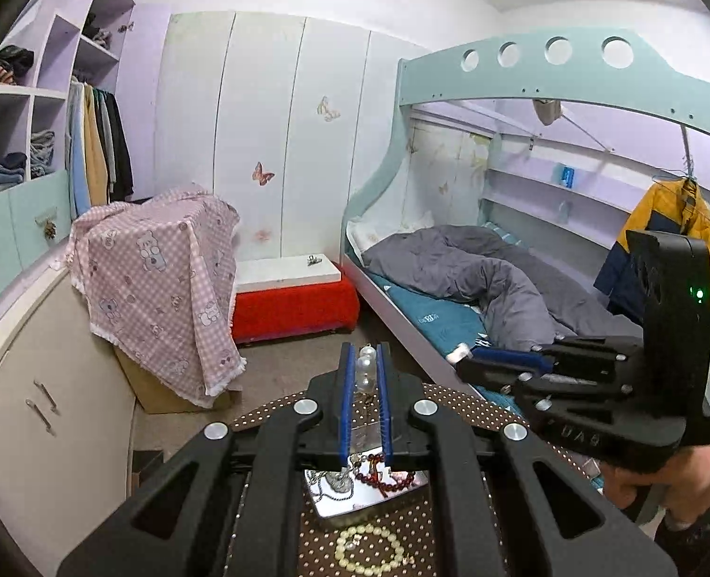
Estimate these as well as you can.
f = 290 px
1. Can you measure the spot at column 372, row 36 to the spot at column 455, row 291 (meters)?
roughly 1.53 m
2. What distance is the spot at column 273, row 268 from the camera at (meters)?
roughly 1.53 m
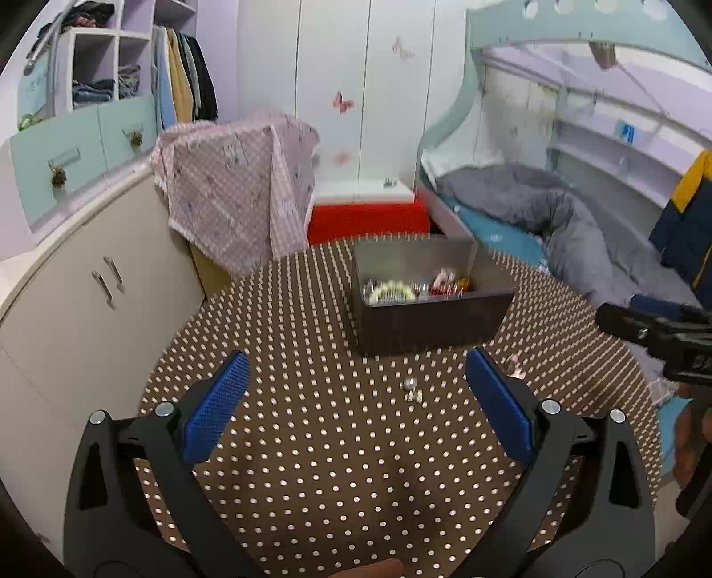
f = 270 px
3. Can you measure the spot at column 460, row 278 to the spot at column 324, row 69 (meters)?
roughly 1.51 m
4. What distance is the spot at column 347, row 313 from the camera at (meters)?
roughly 0.28 m
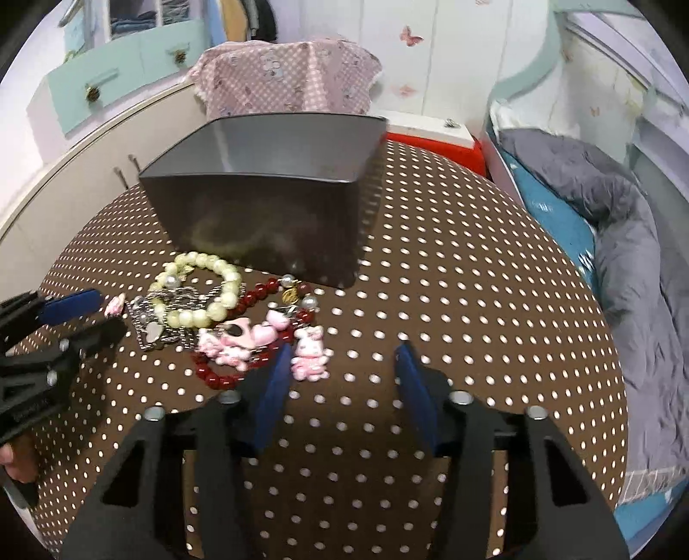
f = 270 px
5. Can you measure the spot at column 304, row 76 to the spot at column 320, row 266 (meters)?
roughly 0.85 m
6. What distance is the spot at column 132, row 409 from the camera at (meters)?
roughly 0.10 m
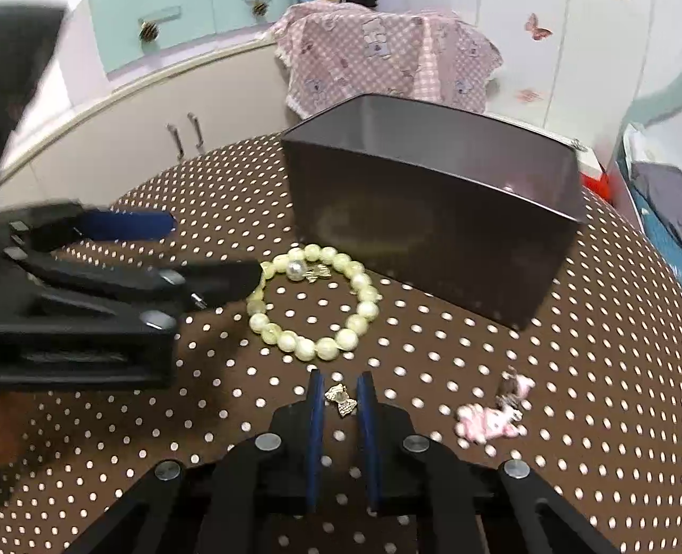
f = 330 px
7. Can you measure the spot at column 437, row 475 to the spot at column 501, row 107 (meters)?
roughly 1.66 m
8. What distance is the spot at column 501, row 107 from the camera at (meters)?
roughly 1.28 m
